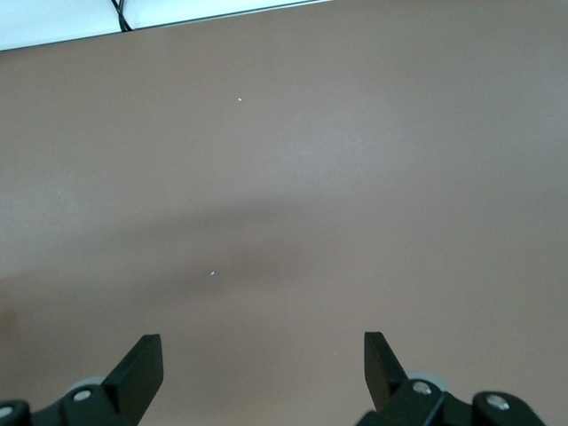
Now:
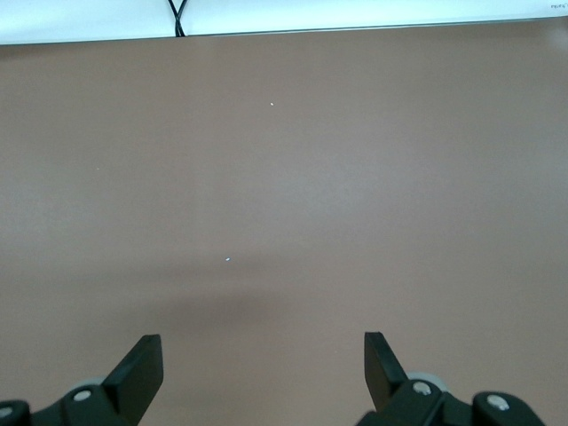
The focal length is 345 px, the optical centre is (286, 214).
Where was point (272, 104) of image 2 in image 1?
[240, 99]
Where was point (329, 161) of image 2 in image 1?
[310, 157]
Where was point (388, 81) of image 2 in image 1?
[368, 58]
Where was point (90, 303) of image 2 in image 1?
[76, 332]
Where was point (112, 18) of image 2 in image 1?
[44, 16]
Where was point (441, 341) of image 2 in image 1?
[443, 332]
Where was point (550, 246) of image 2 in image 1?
[554, 223]
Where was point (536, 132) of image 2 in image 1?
[536, 100]
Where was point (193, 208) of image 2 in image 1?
[168, 222]
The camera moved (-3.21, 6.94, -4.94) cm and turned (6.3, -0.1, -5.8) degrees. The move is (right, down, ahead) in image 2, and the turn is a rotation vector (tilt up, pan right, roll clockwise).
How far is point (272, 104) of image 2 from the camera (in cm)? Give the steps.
Same point in image 1: (240, 99)
Lens distortion: small
Without the rotation = (240, 99) rotated by (-6.3, 0.1, 5.8) degrees = (252, 136)
Disparity in y = 136 - 104 = 32 px
Pixels from centre = 136 - 214 = -78 px
Depth = (focal length × move down - pixels from centre × move ahead) / disparity = (345 × 6.94 - (-78) × (-4.94)) / 32 = (2394.3 - 385.32) / 32 = 2008.98 / 32 = 62.8 cm
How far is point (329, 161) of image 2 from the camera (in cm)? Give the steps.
Same point in image 1: (310, 157)
Lens distortion: small
Without the rotation = (310, 157) rotated by (-6.3, 0.1, 5.8) degrees = (314, 198)
Disparity in y = 198 - 161 = 37 px
Pixels from centre = 198 - 214 = -16 px
Depth = (focal length × move down - pixels from centre × move ahead) / disparity = (345 × 6.94 - (-16) × (-4.94)) / 37 = (2394.3 - 79.04) / 37 = 2315.26 / 37 = 62.6 cm
